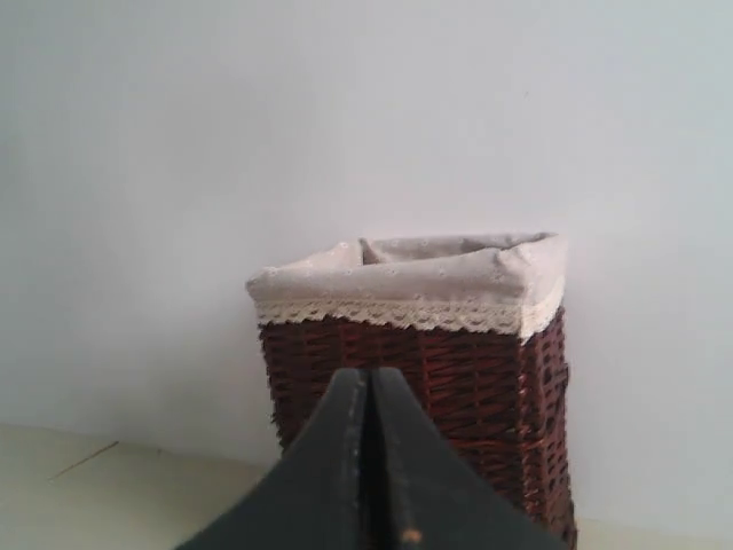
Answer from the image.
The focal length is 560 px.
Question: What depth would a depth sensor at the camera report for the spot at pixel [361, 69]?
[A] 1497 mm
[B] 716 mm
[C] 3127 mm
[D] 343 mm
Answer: B

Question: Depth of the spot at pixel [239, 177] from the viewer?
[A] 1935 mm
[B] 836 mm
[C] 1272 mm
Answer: B

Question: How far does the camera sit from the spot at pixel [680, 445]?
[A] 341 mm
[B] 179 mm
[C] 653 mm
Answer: C

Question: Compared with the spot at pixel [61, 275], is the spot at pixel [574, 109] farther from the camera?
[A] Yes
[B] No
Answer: B

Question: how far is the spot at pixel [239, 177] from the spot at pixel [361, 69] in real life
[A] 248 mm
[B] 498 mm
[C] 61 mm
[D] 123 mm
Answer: A

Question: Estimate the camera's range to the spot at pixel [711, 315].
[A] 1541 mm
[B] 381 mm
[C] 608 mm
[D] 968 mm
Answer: C

